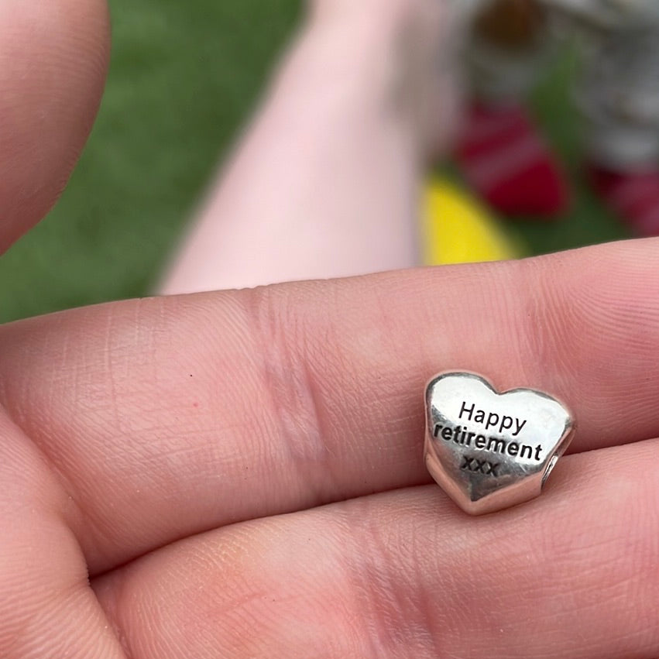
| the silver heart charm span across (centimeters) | 1.1 |
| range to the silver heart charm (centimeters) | 11.6 |
